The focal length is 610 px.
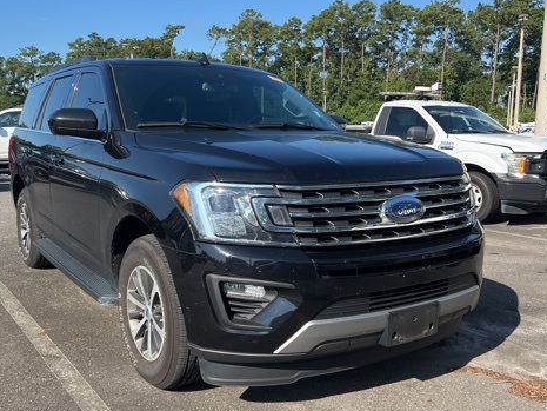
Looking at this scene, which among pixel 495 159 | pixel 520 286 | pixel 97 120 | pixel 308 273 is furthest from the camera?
pixel 495 159

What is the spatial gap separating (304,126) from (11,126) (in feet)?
48.3

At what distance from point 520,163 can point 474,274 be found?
5797 millimetres

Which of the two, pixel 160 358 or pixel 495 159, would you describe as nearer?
pixel 160 358

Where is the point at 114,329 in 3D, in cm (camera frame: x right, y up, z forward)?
(-118, -92, 448)

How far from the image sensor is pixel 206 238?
2.86 metres

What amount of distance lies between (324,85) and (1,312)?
77218 millimetres

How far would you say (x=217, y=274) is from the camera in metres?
2.82

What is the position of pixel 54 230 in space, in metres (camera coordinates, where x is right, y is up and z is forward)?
(-1.85, -0.21, 5.08)

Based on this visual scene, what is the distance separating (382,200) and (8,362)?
8.47 feet

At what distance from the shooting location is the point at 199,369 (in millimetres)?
3207

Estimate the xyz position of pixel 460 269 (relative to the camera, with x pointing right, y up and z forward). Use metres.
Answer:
(1.02, -0.35, 3.36)

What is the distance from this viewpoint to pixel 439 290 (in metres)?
3.26

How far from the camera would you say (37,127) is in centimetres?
571

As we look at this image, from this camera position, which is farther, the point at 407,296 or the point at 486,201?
the point at 486,201

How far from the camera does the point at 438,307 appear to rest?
10.5 ft

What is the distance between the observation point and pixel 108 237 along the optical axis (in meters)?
3.76

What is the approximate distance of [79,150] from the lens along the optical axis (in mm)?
4316

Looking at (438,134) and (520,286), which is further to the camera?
(438,134)

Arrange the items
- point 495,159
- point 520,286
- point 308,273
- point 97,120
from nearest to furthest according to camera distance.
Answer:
point 308,273 < point 97,120 < point 520,286 < point 495,159

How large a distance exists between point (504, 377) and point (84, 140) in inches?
125

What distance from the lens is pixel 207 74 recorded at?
15.2 ft

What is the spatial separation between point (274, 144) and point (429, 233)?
98cm
